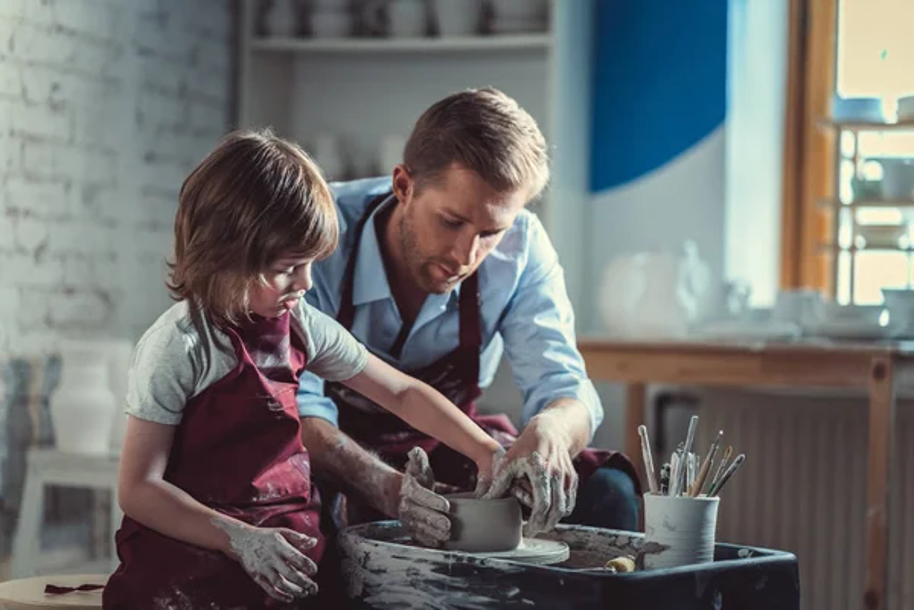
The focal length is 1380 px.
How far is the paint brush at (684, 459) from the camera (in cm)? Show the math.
Opposite edges: (691, 416), (681, 494)
Real size across the line of sight ≈ 9.3 cm
Size in pixels = √((691 - 681)² + (494 - 416)²) = 79 px
Depth = focal length × real size / size in pixels = 1380 × 9.3 / 79 = 162.5 cm
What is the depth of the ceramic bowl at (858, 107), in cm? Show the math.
Opposite edges: (831, 109), (882, 109)
Real size across the line of sight ≈ 13.0 cm
Size in pixels = 882 - 831 = 51 px
Depth = focal length × real size / size in pixels = 1380 × 13.0 / 51 = 351.8 cm
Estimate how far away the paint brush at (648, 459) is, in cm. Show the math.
Opposite edges: (642, 425), (654, 494)
Real size across the line of sight ≈ 8.7 cm
Size in pixels = √((654 - 642)² + (494 - 425)²) = 70 px
Depth = focal length × real size / size in pixels = 1380 × 8.7 / 70 = 171.5 cm
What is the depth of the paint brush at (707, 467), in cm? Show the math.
Opposite edges: (723, 430), (689, 495)
Real size across the line of sight ≈ 8.7 cm
Size in pixels = √((723 - 689)² + (495 - 430)²) = 73 px
Depth = focal length × real size / size in pixels = 1380 × 8.7 / 73 = 164.5 cm
